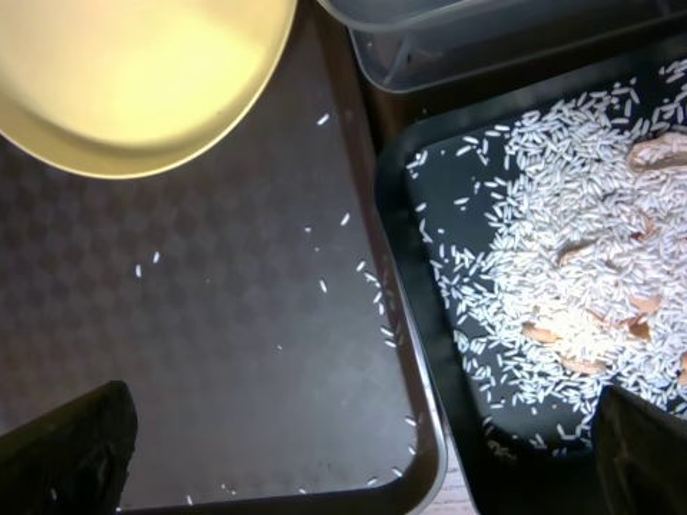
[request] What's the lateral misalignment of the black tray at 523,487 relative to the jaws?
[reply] right: 8 centimeters
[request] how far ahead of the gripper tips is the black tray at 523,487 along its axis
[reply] 9 centimeters
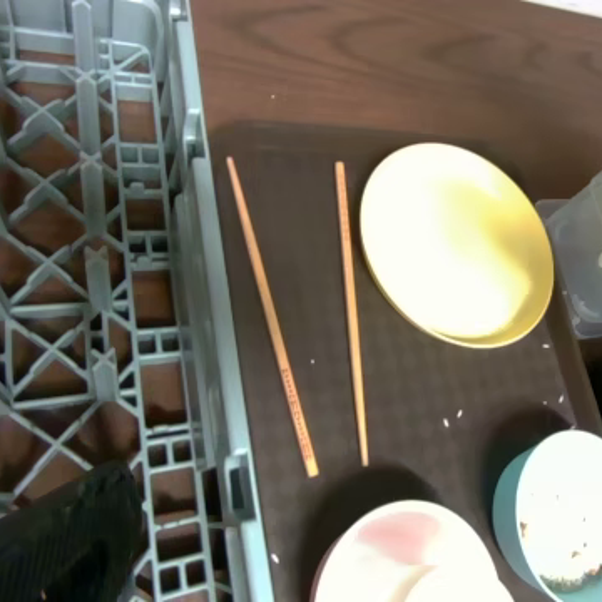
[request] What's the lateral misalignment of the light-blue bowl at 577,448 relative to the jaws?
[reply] right: 16 centimeters
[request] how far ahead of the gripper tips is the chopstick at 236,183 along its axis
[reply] 33 centimeters
